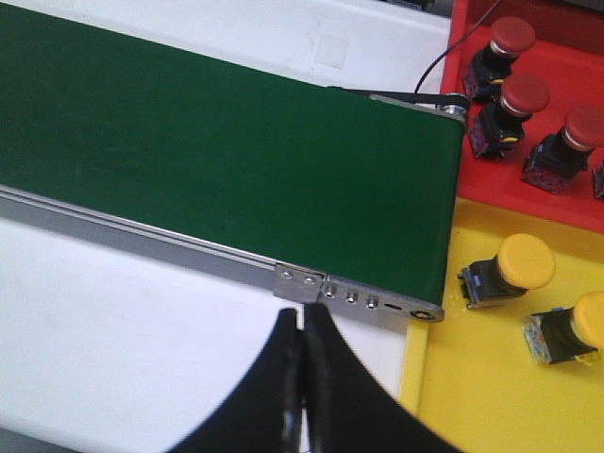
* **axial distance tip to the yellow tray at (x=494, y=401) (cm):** 17.4
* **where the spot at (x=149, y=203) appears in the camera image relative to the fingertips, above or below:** above
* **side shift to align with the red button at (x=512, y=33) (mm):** right: 174
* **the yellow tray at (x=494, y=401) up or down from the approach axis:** down
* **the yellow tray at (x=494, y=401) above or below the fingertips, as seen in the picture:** below
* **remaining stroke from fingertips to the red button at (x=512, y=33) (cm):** 32.7
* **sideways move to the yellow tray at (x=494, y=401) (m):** right: 0.137
